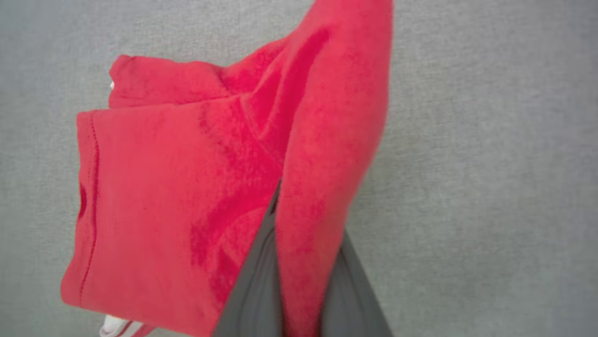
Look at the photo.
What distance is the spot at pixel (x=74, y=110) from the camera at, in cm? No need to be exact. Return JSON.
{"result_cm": 19}
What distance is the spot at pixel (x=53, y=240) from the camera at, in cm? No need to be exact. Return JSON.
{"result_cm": 18}
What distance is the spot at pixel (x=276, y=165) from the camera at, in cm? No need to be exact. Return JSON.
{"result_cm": 13}
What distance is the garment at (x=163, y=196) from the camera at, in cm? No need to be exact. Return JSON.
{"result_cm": 14}
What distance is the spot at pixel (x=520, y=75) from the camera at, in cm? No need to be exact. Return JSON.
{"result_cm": 14}
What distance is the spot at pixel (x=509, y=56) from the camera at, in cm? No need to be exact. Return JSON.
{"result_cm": 14}
